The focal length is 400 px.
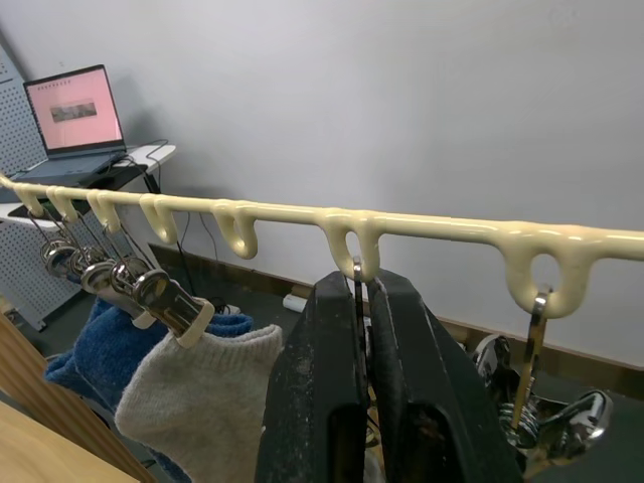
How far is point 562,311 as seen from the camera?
0.277ft

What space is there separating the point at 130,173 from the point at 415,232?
3.329 ft

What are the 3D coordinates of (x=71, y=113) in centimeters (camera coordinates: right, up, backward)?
(-71.7, 35.5, -111.7)

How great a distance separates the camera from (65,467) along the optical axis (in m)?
0.331

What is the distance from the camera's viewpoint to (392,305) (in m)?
0.078

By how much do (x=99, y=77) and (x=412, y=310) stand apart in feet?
3.998

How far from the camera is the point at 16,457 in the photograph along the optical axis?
0.351 metres

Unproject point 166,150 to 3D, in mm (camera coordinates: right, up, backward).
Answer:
(-420, 234, -1056)

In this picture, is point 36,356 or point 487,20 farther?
point 487,20

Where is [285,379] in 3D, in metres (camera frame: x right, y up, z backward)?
(-0.006, -0.023, -0.065)

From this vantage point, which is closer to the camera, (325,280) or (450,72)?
(325,280)

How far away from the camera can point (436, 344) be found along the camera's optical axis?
0.069m

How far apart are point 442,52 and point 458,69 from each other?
0.042 metres

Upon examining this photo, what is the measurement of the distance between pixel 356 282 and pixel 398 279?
1.5cm

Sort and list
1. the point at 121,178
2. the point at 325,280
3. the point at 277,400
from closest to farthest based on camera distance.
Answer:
the point at 277,400, the point at 325,280, the point at 121,178

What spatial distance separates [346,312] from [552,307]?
46mm

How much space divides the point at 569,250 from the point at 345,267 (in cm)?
4.7

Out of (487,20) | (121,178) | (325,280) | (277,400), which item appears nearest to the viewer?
(277,400)

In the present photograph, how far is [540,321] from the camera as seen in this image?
0.299 feet

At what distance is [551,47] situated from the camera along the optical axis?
2.047 ft

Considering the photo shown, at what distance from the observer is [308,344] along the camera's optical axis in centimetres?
7.0

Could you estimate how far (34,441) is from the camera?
1.185 feet

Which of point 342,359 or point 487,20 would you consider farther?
point 487,20
